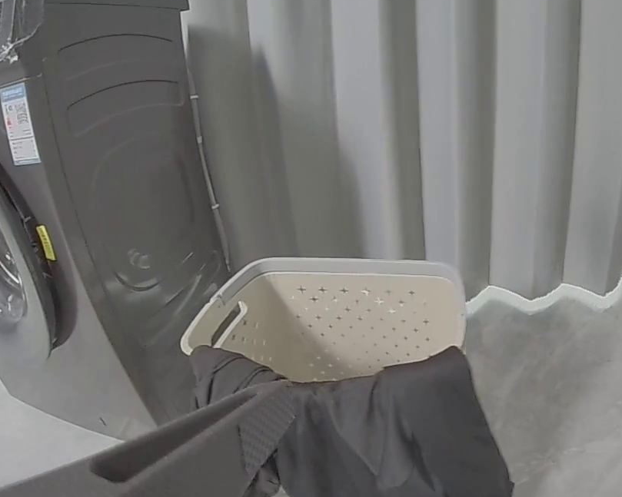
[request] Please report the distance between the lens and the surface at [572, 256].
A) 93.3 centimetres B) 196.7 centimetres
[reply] A
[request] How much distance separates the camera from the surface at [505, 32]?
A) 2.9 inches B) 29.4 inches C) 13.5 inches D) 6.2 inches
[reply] B
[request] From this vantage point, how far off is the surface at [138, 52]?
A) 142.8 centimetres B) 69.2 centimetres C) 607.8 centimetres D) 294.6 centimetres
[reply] B
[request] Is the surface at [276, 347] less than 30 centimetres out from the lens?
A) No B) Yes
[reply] A
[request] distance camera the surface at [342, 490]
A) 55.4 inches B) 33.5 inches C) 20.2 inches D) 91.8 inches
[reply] C
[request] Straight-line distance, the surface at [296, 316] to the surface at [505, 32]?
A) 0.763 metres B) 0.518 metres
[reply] A
